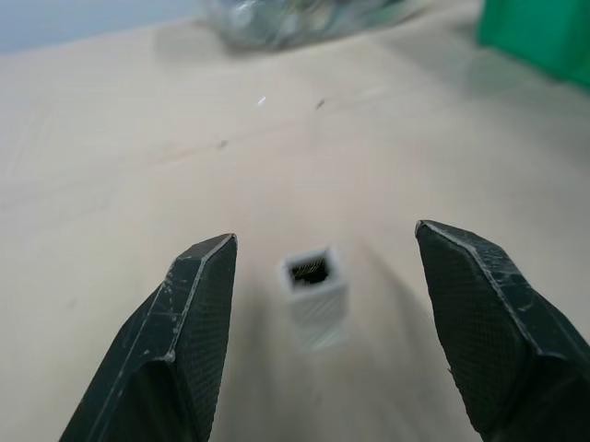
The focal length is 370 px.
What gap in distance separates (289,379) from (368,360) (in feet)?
0.085

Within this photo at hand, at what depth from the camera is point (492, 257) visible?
0.072m

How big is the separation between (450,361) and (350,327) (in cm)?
4.7

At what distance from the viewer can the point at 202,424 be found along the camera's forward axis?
68 millimetres

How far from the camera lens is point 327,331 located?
127 mm

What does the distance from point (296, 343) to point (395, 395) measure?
0.036 m

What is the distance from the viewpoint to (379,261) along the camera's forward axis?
0.476 ft

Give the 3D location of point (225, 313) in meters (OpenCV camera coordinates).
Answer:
(-0.018, 0.023, 0.091)

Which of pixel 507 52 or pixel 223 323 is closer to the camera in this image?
pixel 223 323

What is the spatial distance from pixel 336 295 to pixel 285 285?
0.057 feet

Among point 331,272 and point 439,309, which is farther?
point 331,272

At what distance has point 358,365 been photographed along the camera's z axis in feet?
0.380

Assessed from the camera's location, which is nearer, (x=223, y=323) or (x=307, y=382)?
(x=223, y=323)

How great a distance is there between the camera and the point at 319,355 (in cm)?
12.1

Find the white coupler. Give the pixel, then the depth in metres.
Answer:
(313, 292), 0.117 metres

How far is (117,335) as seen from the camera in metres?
0.062

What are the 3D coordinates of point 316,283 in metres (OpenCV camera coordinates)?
(0.007, 0.020, 0.122)

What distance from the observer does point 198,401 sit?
0.216 feet
